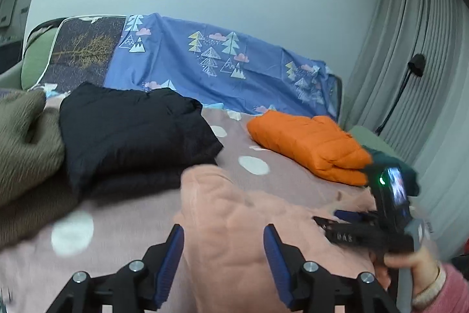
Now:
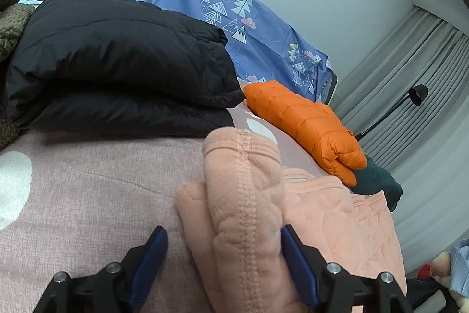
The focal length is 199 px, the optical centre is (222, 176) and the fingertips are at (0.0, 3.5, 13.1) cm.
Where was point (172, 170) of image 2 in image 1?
[174, 210]
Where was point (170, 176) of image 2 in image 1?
[173, 214]
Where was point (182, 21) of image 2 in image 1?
[163, 103]
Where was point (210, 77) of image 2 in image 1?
[188, 143]
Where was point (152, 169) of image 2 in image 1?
[161, 211]
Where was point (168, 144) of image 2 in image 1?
[170, 194]
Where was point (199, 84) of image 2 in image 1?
[181, 152]
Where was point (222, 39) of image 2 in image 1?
[199, 106]
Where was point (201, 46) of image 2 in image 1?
[177, 124]
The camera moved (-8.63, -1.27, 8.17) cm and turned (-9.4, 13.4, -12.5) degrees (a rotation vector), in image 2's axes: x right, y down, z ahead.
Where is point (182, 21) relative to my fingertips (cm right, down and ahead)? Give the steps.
Same point in image 1: (163, 103)
Lens distortion: too large to triangulate
Estimated depth ≈ 17.2 cm
Right of the camera ≈ -4.6 cm
Down from the camera ≈ -17.7 cm
Offset = (right, down, depth) - fingertips = (-4.6, -17.7, 17.2) - (0.0, 3.5, 13.1) = (-4.6, -21.2, 4.1) cm
Between the fingers? no
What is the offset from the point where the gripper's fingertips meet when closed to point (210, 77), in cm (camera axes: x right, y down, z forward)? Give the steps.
Same point in image 1: (188, 143)
Lens distortion: small
Without the rotation = (188, 143) rotated by (9.4, -13.4, 12.5) degrees = (148, 92)
Shift in x = 148 - 210 = -62 px
Pixels from centre = 148 - 222 = -74 px
Depth = (focal length * move right - pixels from centre * move ahead) / shift = (199 * (-8.63) - (-74) * 8.17) / (-62) = (-1717.37 - (-604.58)) / (-62) = -1112.79 / (-62) = 17.9 cm
Right of the camera ≈ -1.2 cm
Down from the camera ≈ -9.8 cm
Offset = (right, down, depth) - fingertips = (-1.2, -9.8, 17.9) - (0.0, 3.5, 13.1) = (-1.2, -13.3, 4.8) cm
Between the fingers? no
